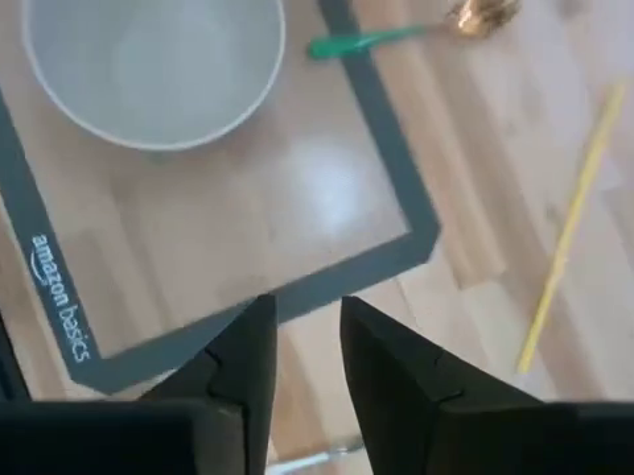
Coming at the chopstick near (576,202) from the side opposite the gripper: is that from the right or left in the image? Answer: right
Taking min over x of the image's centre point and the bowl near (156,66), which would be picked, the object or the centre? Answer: the object
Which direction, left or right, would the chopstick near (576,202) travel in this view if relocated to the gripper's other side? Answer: left
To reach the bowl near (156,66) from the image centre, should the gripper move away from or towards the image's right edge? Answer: away from
